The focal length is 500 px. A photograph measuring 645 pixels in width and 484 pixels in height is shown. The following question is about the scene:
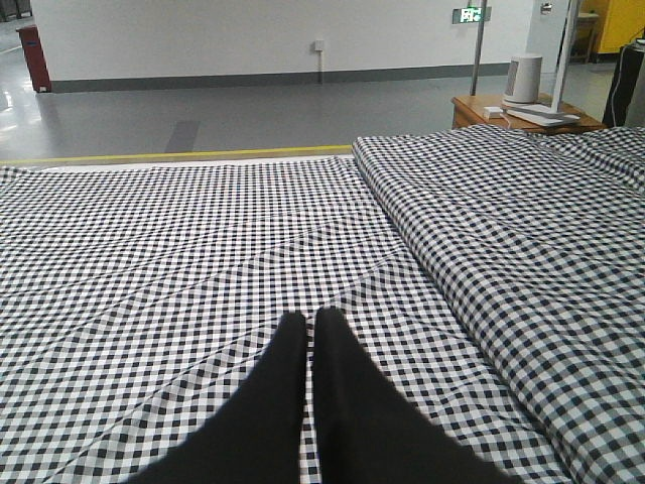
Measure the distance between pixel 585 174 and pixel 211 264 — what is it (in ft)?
2.724

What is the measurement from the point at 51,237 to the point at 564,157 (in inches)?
47.48

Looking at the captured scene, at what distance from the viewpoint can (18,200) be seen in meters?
1.294

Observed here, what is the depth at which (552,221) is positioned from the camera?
940mm

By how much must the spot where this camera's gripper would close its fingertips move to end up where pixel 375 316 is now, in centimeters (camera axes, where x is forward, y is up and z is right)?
(71.5, -12.9, 10.5)

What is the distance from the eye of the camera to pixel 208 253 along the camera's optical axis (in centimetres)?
102.6

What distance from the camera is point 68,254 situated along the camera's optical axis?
1045mm

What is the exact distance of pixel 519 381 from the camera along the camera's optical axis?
64.6 cm

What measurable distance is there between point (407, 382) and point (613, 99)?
7.042ft

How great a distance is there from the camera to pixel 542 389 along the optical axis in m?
0.611

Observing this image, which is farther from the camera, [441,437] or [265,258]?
[265,258]

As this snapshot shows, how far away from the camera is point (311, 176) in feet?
4.552

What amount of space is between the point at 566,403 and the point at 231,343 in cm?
46.4

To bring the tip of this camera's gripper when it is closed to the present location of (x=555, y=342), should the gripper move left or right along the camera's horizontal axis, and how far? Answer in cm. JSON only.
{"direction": "right", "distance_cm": 31.1}

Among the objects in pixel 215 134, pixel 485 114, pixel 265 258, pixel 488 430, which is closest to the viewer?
pixel 488 430

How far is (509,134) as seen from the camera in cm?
137.8

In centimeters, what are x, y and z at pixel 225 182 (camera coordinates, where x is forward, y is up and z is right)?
(137.2, 10.9, -24.0)

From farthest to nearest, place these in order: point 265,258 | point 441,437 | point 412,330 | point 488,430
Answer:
point 265,258 > point 412,330 > point 488,430 > point 441,437

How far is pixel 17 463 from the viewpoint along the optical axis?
0.604 m

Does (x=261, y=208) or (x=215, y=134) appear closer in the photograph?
(x=261, y=208)

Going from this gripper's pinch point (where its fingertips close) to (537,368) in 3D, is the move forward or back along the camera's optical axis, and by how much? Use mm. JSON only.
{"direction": "forward", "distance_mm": 511}

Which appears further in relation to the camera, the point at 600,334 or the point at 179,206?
the point at 179,206

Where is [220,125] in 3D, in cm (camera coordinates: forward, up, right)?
(365.1, 70.2, -67.4)

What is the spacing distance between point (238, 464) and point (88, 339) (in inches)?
32.85

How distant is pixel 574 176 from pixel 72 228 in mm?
1134

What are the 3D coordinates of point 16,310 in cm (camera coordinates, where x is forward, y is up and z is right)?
(87.8, -15.4, -51.6)

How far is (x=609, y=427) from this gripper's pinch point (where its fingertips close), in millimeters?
555
